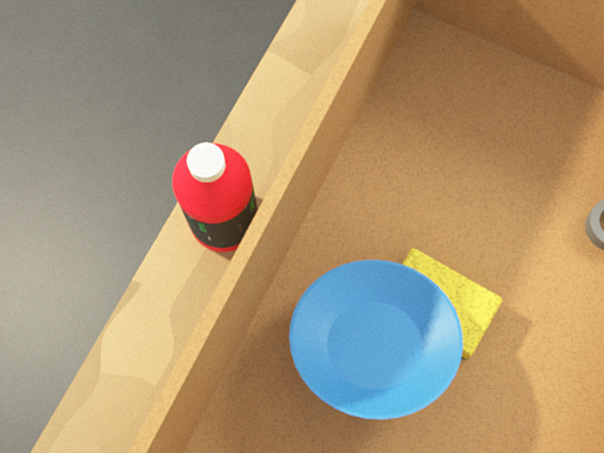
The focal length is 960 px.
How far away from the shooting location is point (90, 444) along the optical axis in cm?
88.6

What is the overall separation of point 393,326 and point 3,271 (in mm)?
1076

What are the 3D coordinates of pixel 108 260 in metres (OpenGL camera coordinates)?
(-0.354, -0.061, -1.747)

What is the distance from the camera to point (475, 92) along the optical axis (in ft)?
3.212

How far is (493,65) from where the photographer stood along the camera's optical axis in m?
0.987

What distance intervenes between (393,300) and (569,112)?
0.278m

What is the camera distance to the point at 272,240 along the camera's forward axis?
2.696 ft

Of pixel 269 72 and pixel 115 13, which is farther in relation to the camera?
pixel 115 13

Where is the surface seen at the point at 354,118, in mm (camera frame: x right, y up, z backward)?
(52, 108, -956)

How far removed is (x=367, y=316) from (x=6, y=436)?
3.314 ft

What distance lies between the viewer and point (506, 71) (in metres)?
0.985

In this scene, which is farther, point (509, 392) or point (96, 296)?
point (96, 296)

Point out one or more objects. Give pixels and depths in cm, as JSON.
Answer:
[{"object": "bottle", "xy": [215, 195], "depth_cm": 81.4}]

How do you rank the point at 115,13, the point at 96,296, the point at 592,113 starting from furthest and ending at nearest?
the point at 115,13 > the point at 96,296 > the point at 592,113

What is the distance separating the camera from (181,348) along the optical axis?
0.910 m

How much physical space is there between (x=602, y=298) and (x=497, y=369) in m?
0.124

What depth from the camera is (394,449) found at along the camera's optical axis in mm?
877

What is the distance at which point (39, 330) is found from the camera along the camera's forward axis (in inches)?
67.34
